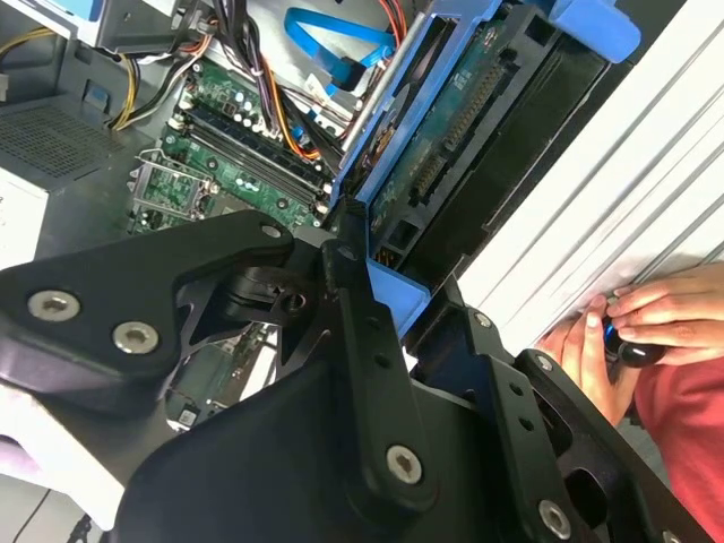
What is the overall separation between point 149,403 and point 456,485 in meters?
0.05

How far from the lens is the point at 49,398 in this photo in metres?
0.06

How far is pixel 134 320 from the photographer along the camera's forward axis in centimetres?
7.0

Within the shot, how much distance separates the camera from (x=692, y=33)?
361 mm

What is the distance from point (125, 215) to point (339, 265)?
1.379 ft

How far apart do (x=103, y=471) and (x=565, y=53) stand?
113mm

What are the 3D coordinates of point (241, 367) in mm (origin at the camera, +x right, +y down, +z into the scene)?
(-123, 103, 465)

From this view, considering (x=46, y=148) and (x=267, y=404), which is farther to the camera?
(x=46, y=148)

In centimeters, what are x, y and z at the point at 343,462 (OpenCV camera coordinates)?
(-0.3, 2.9, 6.7)

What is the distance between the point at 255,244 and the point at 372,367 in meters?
0.04

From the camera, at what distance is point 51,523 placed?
1.27m

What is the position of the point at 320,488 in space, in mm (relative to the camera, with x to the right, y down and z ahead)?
(-6, 31, 64)

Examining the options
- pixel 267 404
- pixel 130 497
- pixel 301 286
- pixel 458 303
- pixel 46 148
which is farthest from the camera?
pixel 46 148

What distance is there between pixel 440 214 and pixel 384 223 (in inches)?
0.79

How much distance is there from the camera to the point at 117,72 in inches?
15.93

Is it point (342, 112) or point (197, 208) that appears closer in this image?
point (342, 112)

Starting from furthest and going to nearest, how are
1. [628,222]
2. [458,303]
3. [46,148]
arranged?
[628,222], [46,148], [458,303]

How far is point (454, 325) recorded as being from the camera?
128mm

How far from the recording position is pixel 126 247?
84mm

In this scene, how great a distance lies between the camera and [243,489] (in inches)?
2.33

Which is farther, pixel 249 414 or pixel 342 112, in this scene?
pixel 342 112

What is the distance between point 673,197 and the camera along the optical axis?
423 millimetres

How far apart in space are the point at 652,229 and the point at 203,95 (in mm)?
447
